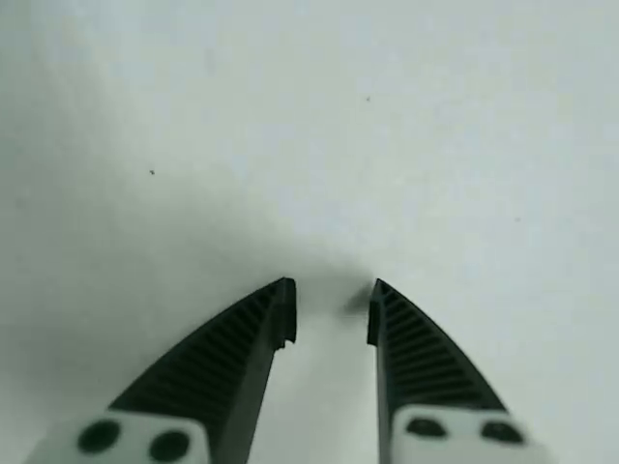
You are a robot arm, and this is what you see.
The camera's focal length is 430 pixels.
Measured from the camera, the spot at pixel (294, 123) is 114 mm away.
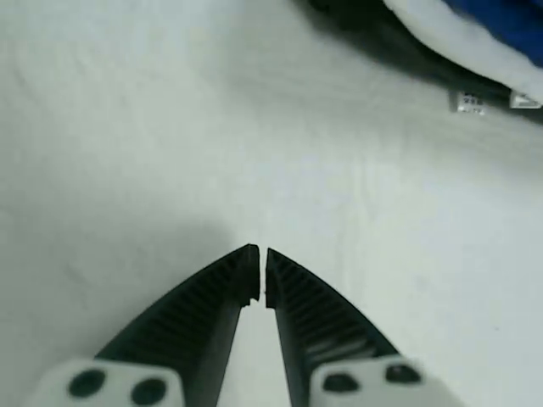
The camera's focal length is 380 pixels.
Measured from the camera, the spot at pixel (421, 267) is 159 mm away.
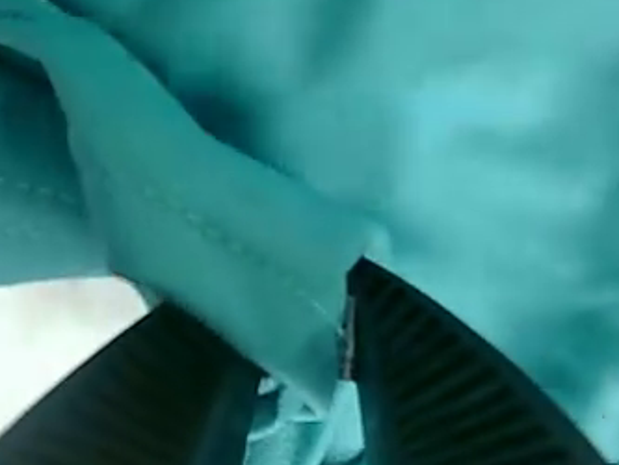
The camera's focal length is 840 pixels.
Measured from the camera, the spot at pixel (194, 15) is 136 mm away.
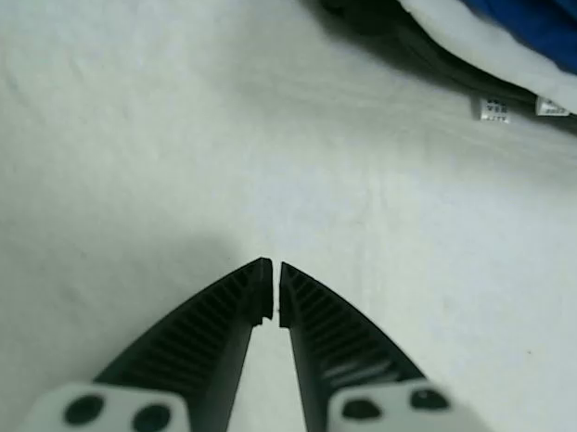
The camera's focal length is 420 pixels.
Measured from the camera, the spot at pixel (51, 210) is 132 mm away.
